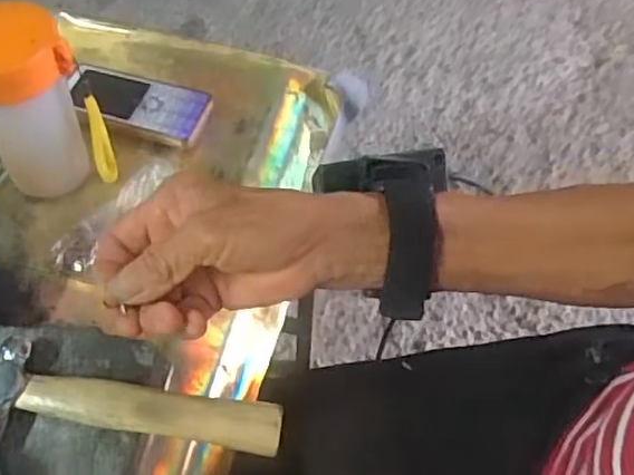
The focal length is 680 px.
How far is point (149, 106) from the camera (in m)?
0.544
